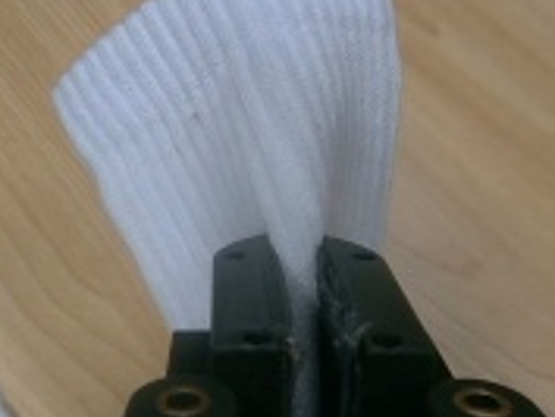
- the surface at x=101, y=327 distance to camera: 0.198 m.
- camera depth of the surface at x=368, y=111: 0.122 m.
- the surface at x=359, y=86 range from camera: 0.119 m.
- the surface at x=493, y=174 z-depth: 0.229 m.
